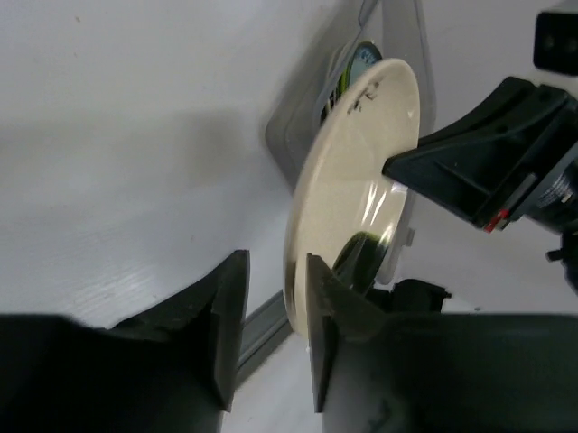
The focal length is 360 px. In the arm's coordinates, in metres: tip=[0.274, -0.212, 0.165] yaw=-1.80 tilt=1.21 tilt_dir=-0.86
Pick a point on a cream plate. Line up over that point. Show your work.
Cream plate: at (344, 198)
Where the gripper would land: (274, 259)
Error right in the picture ≈ 0.069 m
Error up in the picture ≈ 0.027 m
Picture right, in the arm's axes = (cos(yaw), sin(yaw)) = (cos(-1.80), sin(-1.80)) = (-0.227, -0.974)
Picture up, in the arm's axes = (-sin(yaw), cos(yaw)) = (0.974, -0.227)
Move = error right · picture right + error up · picture up = 0.069 · (-0.227, -0.974) + 0.027 · (0.974, -0.227) = (0.011, -0.073) m
Goal = tip + move = (0.274, -0.212) + (0.011, -0.073) = (0.285, -0.285) m
Length of the move = √(0.011² + (-0.073)²) = 0.074 m
Lined up to begin with (within 0.02 m)? 0.074 ≥ 0.02, so no
